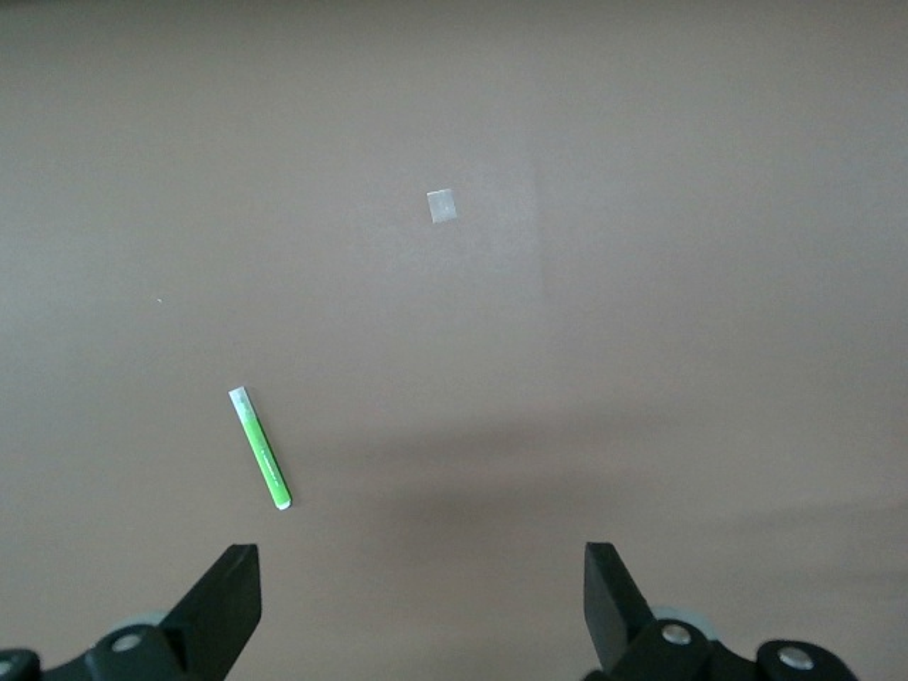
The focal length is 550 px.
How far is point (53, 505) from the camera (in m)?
0.582
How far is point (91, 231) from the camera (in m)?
0.558
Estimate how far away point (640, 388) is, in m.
0.542
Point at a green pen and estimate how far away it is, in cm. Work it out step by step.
Position in the image: (241, 400)
Edges: (235, 388), (286, 507)
Apparent span = sqrt((286 - 235)^2 + (507 - 388)^2) = 129 px
Physical span ≈ 13.3 cm
Distance = focal length * physical span / apparent span = 550 * 13.3 / 129 = 56.7 cm
